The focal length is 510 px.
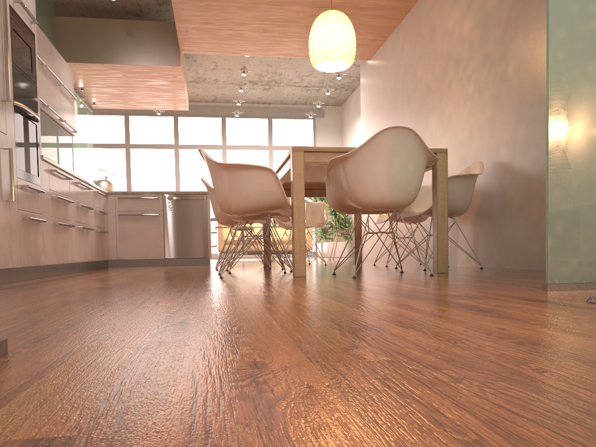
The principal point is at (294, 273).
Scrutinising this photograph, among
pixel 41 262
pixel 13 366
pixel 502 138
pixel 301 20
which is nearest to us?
pixel 13 366

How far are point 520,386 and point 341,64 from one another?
14.8 feet

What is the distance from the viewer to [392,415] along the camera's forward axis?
53cm

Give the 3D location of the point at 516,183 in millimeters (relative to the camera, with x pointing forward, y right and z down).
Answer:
(3791, 1641, -667)

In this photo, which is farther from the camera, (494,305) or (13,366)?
(494,305)

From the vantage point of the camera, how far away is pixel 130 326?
119 centimetres

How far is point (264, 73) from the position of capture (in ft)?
30.8

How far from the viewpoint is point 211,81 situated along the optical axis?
975 centimetres

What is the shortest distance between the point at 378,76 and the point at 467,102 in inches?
104

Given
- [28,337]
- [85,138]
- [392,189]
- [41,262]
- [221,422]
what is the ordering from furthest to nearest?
1. [85,138]
2. [41,262]
3. [392,189]
4. [28,337]
5. [221,422]

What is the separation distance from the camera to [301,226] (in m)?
3.22

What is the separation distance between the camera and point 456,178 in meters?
3.82

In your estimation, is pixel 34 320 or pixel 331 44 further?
pixel 331 44

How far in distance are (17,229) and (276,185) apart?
1661mm

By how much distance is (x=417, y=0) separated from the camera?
5.46m

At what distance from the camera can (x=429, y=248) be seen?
15.8ft

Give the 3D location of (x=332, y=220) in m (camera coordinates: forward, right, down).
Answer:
(10.63, 0.79, -1.09)

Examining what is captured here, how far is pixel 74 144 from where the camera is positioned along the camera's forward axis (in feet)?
24.5

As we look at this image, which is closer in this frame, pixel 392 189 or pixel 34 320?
pixel 34 320

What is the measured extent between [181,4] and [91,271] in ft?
9.78

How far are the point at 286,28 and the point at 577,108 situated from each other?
16.1 feet

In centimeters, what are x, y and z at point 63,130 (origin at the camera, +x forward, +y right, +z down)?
(563, -253, -157)

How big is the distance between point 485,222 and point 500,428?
4.03 m
